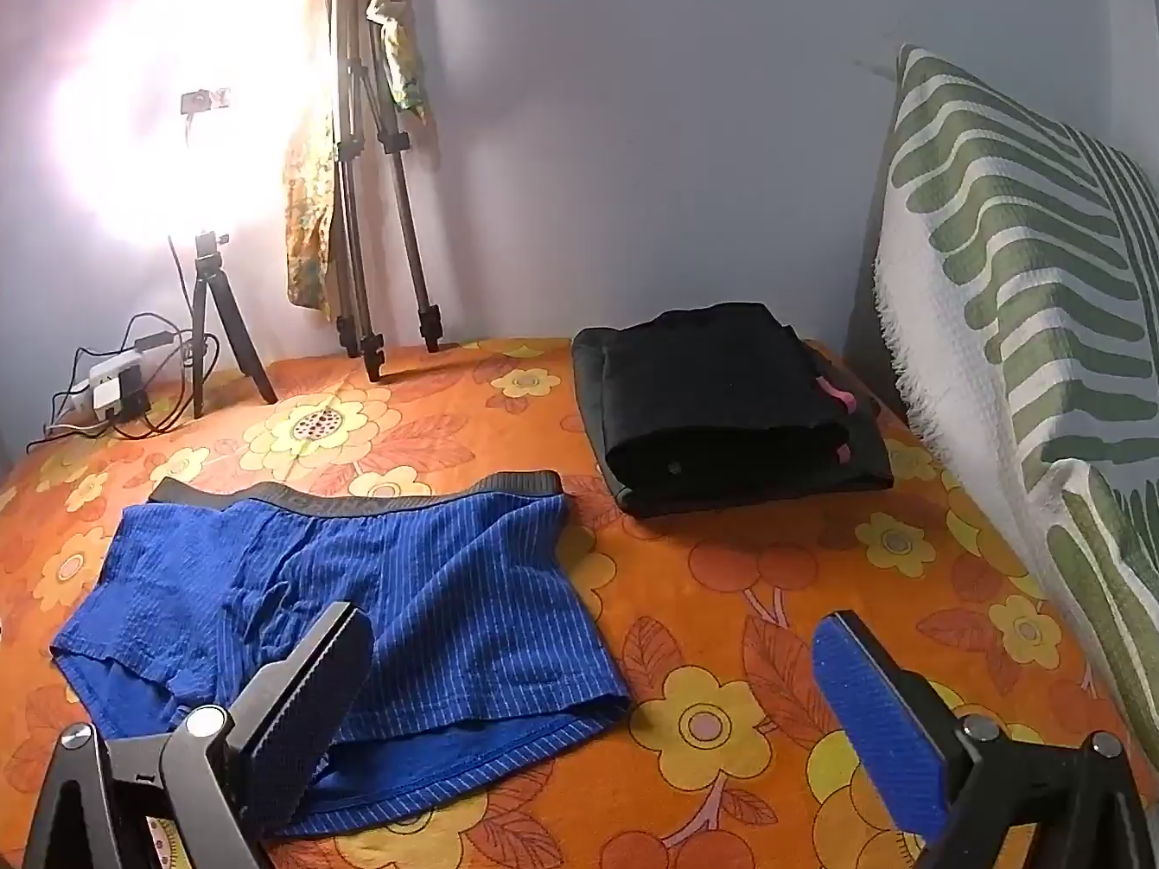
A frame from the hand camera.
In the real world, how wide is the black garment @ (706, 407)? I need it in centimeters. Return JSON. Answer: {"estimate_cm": 20.2}
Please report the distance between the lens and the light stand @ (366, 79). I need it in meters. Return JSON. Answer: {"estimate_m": 0.404}
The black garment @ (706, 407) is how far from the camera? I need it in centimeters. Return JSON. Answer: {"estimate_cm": 35.0}
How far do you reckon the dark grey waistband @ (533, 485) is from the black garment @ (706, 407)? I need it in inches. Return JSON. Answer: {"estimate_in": 5.1}
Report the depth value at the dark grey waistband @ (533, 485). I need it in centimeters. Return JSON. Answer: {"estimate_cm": 36.3}
